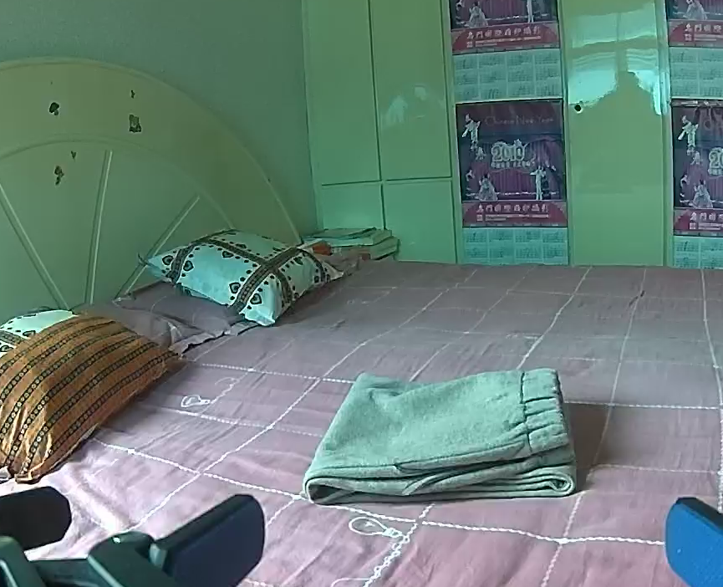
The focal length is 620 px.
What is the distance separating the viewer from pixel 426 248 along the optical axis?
7.766ft

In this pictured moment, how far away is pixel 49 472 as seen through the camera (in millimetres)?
808

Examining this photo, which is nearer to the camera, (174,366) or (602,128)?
(174,366)

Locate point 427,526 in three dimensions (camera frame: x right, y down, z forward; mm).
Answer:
(62, 232, 596)

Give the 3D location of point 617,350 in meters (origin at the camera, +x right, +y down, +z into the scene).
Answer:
(0.424, 0.091, 0.982)

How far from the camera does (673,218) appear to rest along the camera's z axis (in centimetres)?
195.2

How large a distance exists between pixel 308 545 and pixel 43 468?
0.470 metres

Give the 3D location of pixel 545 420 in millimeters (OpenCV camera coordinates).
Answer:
(205, 141, 673)

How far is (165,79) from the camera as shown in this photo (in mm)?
1717

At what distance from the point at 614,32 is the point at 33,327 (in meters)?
1.909

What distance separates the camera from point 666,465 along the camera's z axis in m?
0.629

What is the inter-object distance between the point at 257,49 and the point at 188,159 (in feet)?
1.880

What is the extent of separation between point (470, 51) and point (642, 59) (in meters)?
0.600

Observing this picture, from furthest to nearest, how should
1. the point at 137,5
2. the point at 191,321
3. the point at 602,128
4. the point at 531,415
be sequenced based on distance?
the point at 602,128
the point at 137,5
the point at 191,321
the point at 531,415

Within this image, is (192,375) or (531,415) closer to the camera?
(531,415)

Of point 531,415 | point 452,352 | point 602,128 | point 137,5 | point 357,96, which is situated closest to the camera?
point 531,415

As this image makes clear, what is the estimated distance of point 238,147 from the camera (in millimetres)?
2001

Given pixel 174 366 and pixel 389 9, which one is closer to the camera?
pixel 174 366

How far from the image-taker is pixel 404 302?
1.419 m

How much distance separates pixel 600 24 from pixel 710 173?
635 mm

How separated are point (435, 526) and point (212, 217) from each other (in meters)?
1.479

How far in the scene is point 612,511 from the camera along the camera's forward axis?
0.566 metres

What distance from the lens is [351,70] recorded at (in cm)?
230.9
